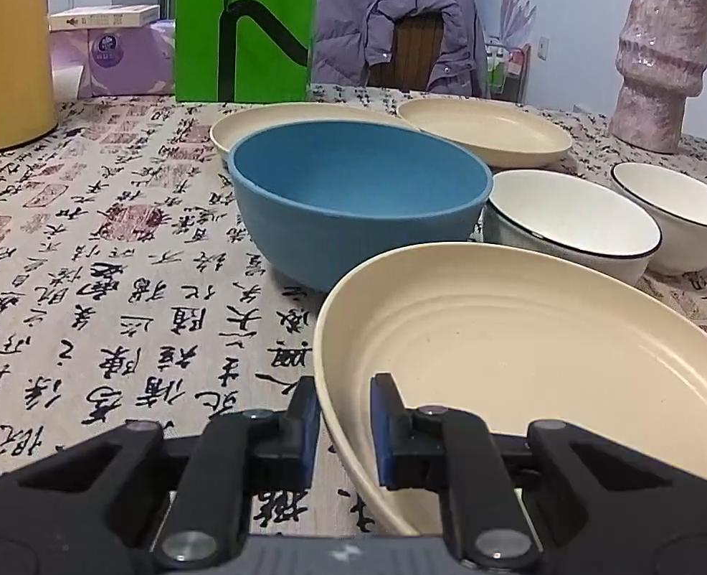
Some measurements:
Q1. Find the depth of the spot at pixel (50, 132). Measure in millimeters.
A1. around 529 mm

Q2. Find the depth of the spot at pixel (287, 11). Measure in millimeters.
A2. around 598 mm

Q3. Find the depth of the table @ (28, 283). Measure in millimeters.
A3. around 294 mm

Q4. Find the depth of the spot at pixel (457, 16). Measure in millimeters.
A4. around 1186 mm

Q5. Find the depth of the spot at pixel (401, 194). Measure in millimeters.
A5. around 362 mm

Q6. Find the depth of the spot at pixel (614, 75). Measure in millimeters.
A6. around 1373 mm

